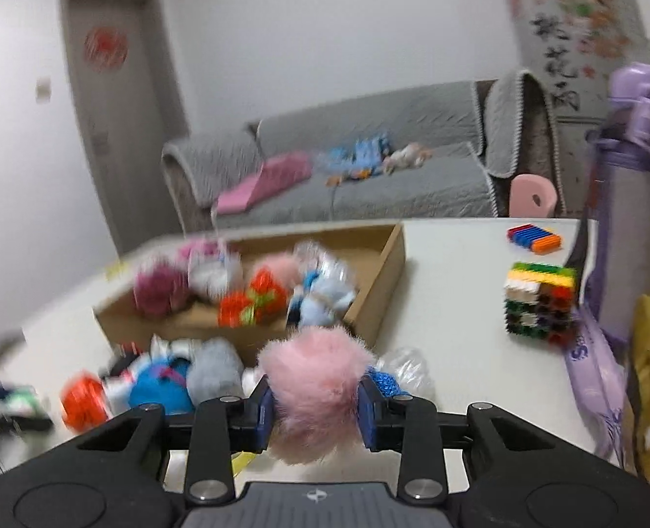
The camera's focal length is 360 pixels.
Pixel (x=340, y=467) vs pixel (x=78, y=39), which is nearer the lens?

Pixel (x=340, y=467)

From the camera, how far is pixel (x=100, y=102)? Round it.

1.6 metres

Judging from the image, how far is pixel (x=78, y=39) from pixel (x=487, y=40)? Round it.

2.1 metres

